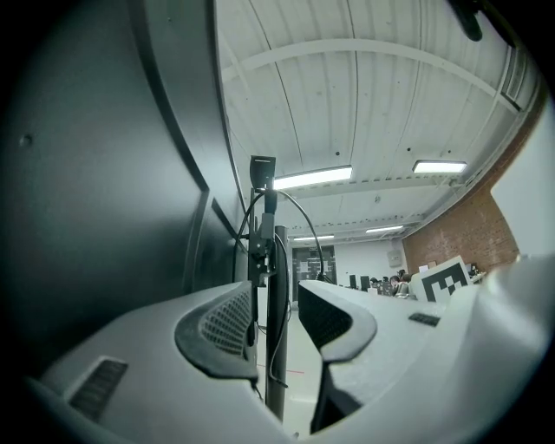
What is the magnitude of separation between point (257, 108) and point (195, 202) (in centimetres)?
154.3

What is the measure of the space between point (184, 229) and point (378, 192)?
3197mm

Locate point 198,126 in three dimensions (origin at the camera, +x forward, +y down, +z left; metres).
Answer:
(0.113, -0.102, 0.085)

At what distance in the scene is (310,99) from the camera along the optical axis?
3.355 feet

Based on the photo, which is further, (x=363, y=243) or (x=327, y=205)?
(x=363, y=243)

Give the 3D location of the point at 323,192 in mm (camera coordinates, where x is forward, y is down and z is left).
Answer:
(2204, -473, -833)

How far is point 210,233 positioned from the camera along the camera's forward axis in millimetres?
166

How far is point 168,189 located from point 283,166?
1980 millimetres

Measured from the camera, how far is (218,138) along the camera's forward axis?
18.0 cm

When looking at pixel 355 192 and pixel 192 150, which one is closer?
pixel 192 150

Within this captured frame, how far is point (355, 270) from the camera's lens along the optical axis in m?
4.057

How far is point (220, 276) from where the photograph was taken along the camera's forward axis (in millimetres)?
196

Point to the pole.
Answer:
(276, 330)

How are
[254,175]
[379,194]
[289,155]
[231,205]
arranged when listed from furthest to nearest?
[379,194] → [289,155] → [254,175] → [231,205]

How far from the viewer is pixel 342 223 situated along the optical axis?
379.9 centimetres

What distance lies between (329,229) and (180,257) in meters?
4.272

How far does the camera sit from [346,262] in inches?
165.46

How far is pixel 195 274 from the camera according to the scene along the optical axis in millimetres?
118
